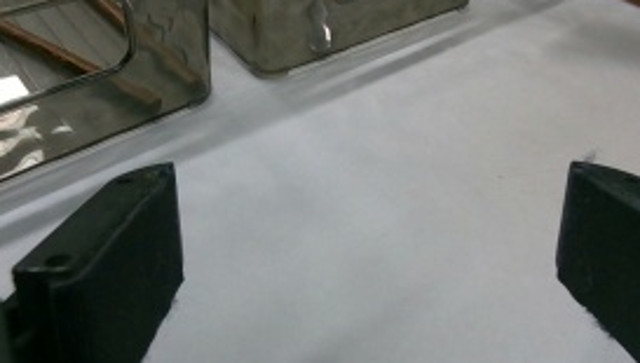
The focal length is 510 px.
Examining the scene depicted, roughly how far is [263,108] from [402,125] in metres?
0.060

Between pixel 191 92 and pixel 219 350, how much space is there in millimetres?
106

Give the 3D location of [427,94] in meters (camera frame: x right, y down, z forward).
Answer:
(0.051, -0.041, 0.236)

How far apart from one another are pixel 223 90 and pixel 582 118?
6.59 inches

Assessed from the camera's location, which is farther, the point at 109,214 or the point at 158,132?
the point at 158,132

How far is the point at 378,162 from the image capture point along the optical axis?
203 millimetres

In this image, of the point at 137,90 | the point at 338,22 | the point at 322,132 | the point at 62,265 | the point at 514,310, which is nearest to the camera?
the point at 62,265

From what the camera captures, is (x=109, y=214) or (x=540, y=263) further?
(x=540, y=263)

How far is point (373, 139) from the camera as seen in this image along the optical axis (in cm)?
21.2

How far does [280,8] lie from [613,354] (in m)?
0.171

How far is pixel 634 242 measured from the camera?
0.249ft

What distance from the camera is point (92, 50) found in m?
0.231

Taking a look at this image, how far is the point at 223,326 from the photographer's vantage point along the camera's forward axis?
151 millimetres

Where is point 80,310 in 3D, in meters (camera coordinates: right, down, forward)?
(-0.030, 0.016, 0.064)

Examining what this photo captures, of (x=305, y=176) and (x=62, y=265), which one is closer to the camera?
(x=62, y=265)

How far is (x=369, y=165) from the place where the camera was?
202 mm

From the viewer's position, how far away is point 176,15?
0.178m

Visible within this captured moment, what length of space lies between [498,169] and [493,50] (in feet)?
0.303

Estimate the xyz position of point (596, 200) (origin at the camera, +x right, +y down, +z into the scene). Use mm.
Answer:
(46, 3, 83)

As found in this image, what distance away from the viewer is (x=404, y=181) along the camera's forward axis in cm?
19.8

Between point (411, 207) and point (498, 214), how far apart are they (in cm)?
3.3

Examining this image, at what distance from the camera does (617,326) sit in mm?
81

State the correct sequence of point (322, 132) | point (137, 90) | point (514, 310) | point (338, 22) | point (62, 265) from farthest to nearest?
point (338, 22)
point (322, 132)
point (137, 90)
point (514, 310)
point (62, 265)
